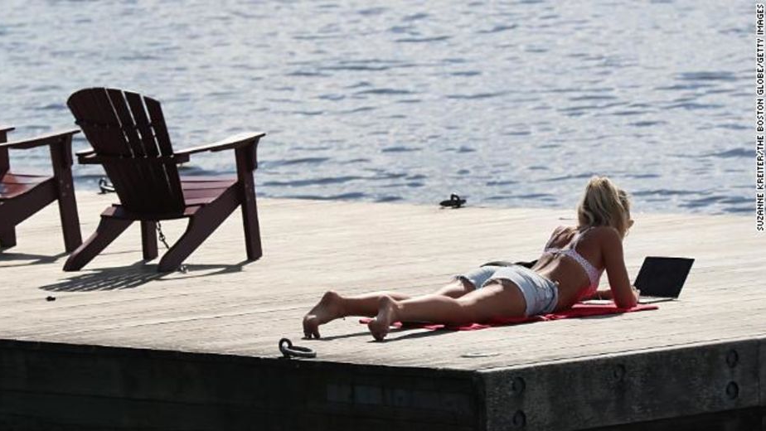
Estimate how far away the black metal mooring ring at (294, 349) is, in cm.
1676.6
